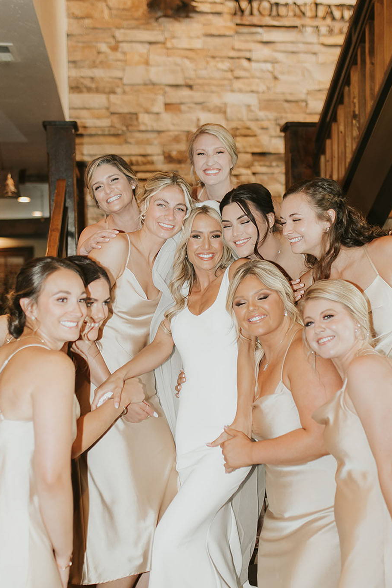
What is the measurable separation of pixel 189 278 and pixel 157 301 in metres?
0.20

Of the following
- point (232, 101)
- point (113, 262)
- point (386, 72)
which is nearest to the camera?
point (113, 262)

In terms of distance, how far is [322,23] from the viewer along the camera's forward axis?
629 cm

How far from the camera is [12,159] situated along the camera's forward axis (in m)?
7.17

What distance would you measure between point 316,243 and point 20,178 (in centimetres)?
573

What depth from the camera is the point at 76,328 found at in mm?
2054

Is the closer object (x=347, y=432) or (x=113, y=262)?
(x=347, y=432)

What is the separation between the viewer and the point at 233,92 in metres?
6.20

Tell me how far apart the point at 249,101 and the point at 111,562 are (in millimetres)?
4697

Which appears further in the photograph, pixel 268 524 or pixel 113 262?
pixel 113 262

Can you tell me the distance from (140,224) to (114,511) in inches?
56.8

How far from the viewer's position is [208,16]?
6194 millimetres

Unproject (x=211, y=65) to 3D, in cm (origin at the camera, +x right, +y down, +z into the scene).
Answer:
(15, -217, 620)

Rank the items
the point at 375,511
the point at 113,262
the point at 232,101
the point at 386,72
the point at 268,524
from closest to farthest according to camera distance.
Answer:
the point at 375,511 → the point at 268,524 → the point at 113,262 → the point at 386,72 → the point at 232,101

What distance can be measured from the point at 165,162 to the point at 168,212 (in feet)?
10.9

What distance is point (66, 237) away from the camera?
4.85 metres

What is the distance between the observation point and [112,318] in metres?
2.90

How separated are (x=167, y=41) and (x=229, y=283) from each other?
4250mm

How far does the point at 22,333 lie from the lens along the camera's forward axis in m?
2.09

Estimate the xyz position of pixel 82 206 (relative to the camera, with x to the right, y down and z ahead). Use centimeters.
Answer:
(-101, -78, 578)

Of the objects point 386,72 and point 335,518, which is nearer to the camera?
point 335,518

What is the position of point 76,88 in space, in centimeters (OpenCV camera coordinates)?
(-111, -192, 606)

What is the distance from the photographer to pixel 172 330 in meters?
2.75
